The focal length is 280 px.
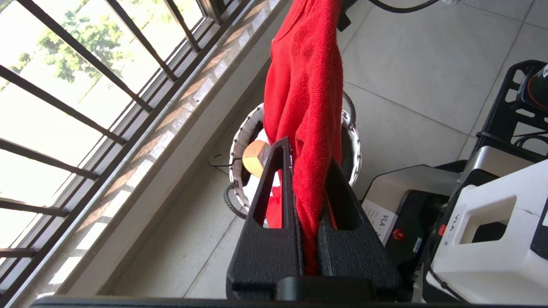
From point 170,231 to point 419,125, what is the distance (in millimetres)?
1076

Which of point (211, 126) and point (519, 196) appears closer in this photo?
point (519, 196)

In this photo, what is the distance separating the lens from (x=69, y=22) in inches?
24.89

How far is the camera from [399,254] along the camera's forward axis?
73.2 cm

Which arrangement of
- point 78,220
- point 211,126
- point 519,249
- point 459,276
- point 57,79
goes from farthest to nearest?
point 211,126
point 78,220
point 57,79
point 459,276
point 519,249

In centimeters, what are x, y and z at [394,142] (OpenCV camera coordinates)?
(47.9, -6.3, 109.9)

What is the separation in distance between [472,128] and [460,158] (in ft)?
0.446

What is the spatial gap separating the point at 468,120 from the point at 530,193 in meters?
0.909

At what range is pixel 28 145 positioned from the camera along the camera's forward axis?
0.678m

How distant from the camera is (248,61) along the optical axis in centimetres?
107.6

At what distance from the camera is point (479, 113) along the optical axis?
3.508ft

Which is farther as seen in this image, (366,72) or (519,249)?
(366,72)

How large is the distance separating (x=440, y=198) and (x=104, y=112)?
980 mm

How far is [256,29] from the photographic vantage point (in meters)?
1.036

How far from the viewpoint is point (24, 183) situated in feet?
2.348

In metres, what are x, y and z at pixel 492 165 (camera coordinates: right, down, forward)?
(0.405, 0.014, 0.511)

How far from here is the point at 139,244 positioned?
1.053 metres

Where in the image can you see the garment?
(308, 85)
